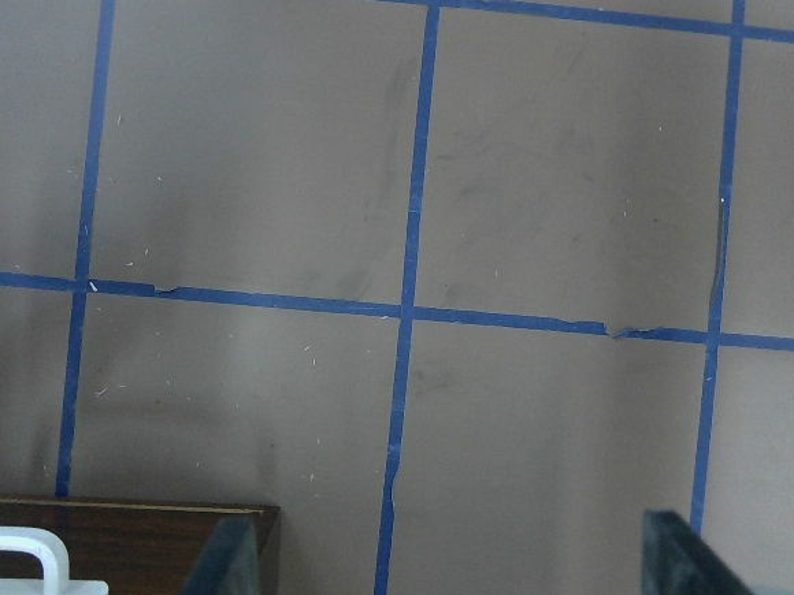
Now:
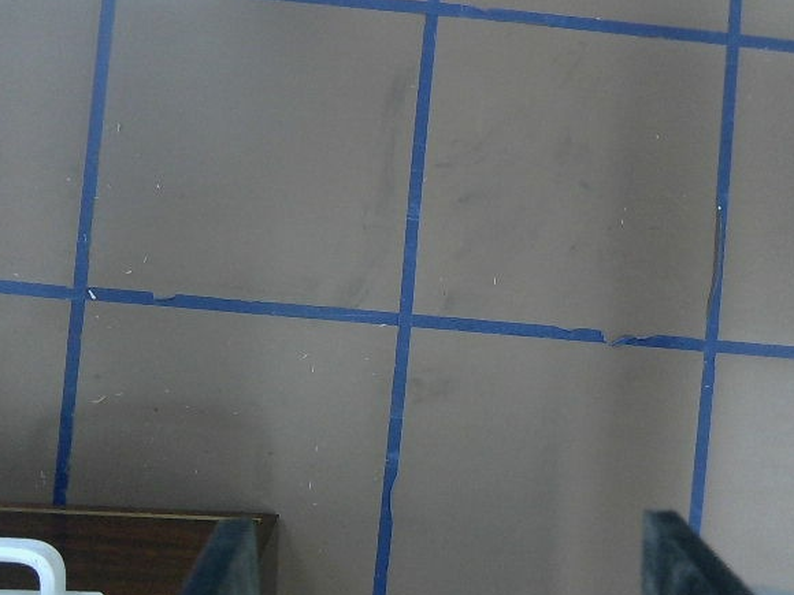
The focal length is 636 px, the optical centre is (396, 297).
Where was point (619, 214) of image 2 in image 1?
[621, 206]
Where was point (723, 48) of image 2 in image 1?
[726, 39]
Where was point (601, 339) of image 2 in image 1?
[603, 332]
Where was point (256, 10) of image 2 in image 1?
[257, 1]
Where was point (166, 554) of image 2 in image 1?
[168, 545]
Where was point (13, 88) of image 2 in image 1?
[13, 80]
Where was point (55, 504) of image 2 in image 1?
[57, 495]
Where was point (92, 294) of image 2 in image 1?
[93, 286]
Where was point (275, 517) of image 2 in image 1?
[277, 509]
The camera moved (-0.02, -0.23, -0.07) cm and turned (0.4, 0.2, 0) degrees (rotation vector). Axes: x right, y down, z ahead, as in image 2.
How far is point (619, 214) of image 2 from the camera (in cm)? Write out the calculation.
Match in image 1: (621, 206)
Lens distortion: small
Corrected for the turn = (621, 206) rotated by (-0.4, -0.2, 0) degrees = (618, 211)
Disparity in y = 211 - 214 = -3 px, too small to triangulate
Depth ≈ 48.8 cm
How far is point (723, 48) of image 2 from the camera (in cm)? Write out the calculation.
Match in image 1: (726, 39)
Lens distortion: small
Corrected for the turn = (726, 39) rotated by (-0.4, -0.2, 0) degrees = (722, 45)
Disparity in y = 45 - 48 = -3 px, too small to triangulate
Depth ≈ 49.1 cm
